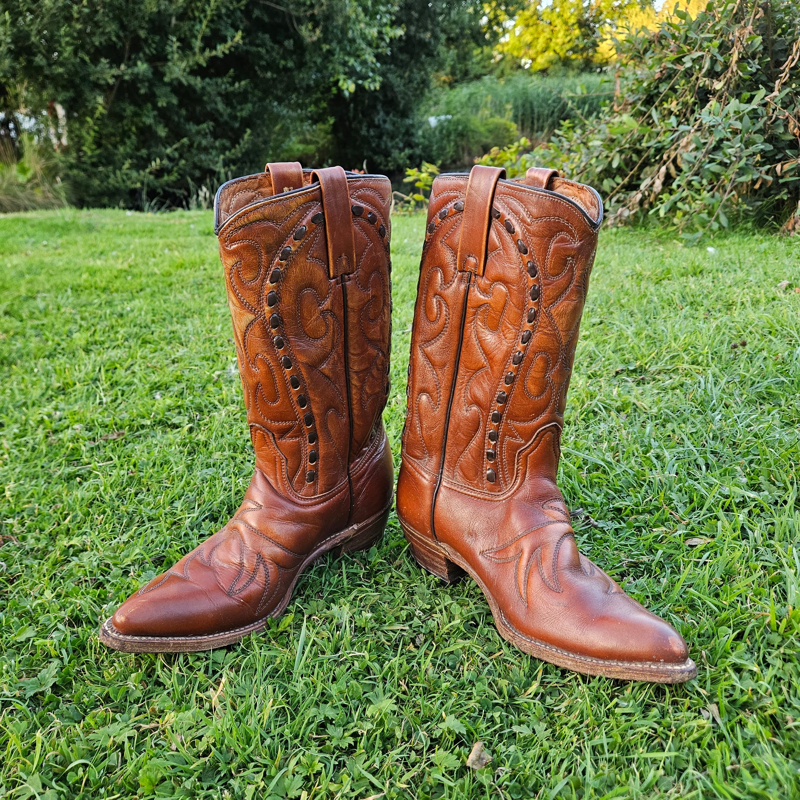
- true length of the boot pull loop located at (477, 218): 7 cm
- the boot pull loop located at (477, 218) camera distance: 54 cm
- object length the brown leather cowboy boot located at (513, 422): 35 cm
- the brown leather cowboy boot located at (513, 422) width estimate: 11 cm
